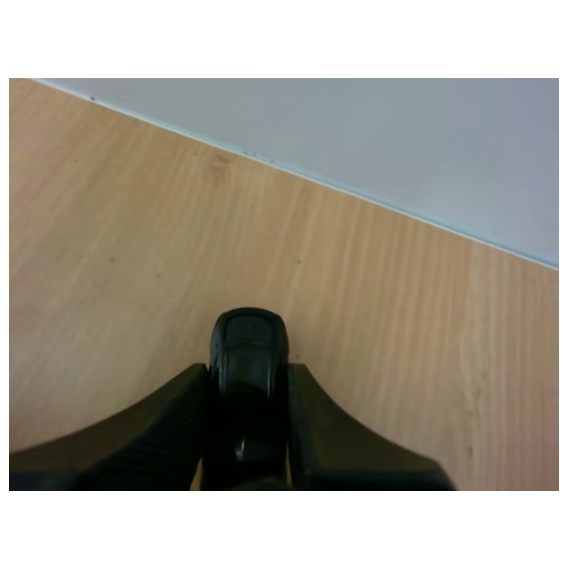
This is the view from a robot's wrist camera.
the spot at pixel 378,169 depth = 0.146 meters
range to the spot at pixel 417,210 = 0.160 meters
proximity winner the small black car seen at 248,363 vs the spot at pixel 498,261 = the small black car seen at 248,363
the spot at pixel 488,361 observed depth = 0.141 meters
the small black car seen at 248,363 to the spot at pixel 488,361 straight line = 0.106 meters
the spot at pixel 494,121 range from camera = 0.110 meters
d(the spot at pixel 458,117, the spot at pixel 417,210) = 0.052 meters
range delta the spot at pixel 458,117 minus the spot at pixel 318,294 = -0.030 meters
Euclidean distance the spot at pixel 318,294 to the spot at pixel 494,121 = 0.087 meters
